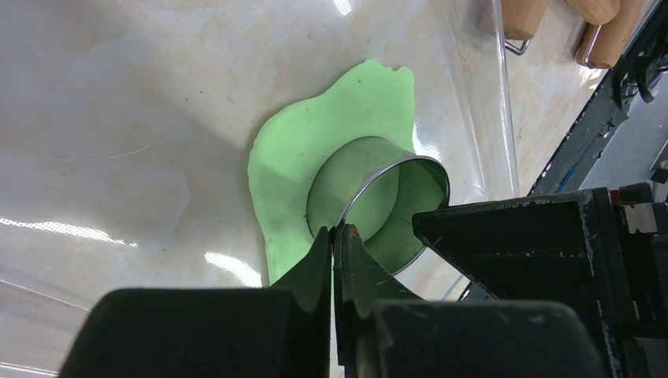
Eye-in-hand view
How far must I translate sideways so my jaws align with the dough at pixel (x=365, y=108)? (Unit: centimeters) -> right 1.2 centimeters
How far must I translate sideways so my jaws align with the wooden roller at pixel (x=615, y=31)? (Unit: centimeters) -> right 21.8 centimeters
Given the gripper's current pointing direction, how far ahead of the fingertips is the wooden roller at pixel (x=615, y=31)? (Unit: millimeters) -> 186 millimeters
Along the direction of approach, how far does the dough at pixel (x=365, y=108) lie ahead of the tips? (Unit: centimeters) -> 5.6 centimeters
